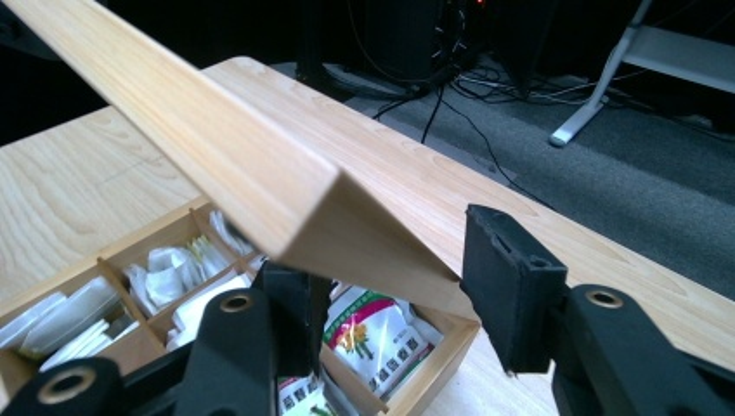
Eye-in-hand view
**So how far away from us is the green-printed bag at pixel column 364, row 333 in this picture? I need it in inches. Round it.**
10 in

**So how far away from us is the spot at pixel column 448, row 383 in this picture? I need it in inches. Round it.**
11 in

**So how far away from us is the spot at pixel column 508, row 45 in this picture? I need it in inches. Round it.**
68 in

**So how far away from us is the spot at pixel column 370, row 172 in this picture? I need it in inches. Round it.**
18 in

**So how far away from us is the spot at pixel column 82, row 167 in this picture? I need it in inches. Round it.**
17 in

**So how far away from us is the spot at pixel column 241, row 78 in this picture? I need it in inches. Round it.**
23 in

